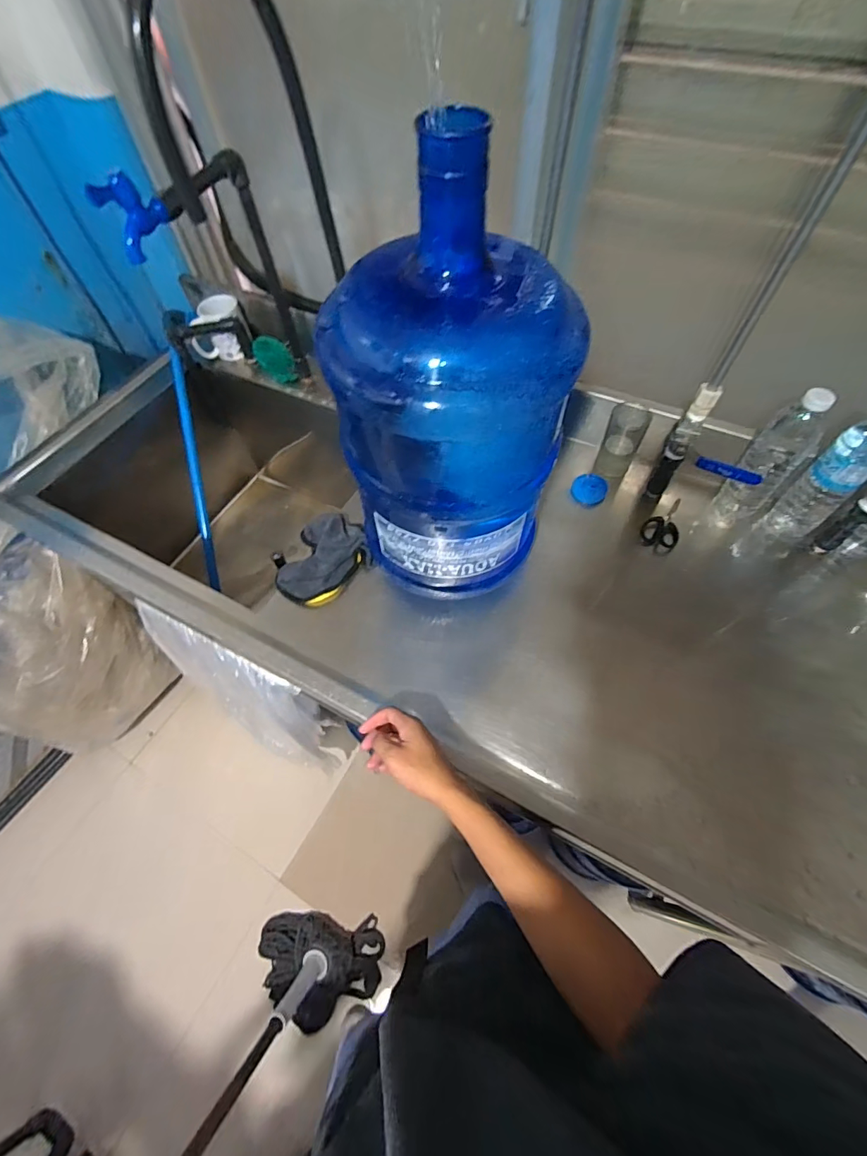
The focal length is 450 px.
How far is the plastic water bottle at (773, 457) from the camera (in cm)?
66.8
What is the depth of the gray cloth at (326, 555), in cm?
71.5
